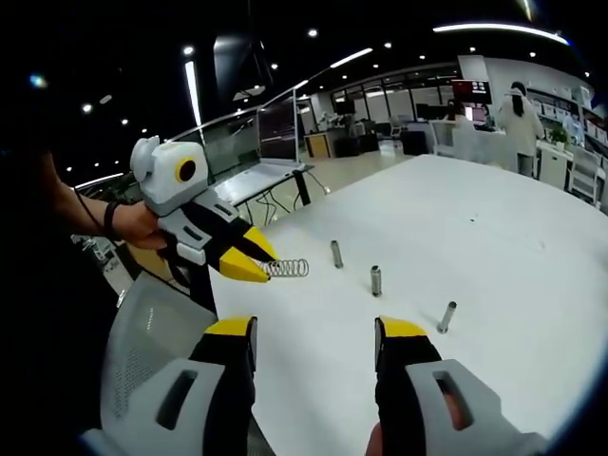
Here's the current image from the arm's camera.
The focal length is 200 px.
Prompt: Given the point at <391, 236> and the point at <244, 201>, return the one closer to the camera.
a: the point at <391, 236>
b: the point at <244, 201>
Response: a

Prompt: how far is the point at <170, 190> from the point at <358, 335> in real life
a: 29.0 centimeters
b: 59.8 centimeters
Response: a

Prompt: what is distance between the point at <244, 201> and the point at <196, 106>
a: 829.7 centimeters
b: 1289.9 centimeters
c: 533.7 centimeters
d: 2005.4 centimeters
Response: c

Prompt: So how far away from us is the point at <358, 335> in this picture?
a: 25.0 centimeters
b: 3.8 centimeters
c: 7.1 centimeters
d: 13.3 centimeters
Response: a

